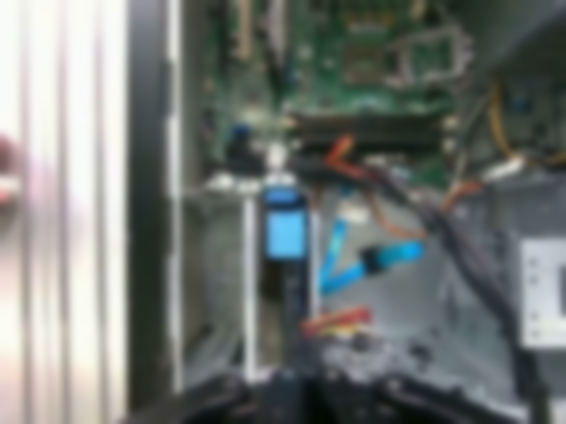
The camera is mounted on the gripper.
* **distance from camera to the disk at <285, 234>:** 201 mm
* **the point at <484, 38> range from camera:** 299 mm
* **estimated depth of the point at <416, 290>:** 355 mm
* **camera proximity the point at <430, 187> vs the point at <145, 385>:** the point at <145, 385>
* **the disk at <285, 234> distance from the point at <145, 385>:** 109 mm
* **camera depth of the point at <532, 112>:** 351 mm
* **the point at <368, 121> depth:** 336 mm
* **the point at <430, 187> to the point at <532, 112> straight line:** 131 mm
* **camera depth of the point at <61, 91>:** 366 mm
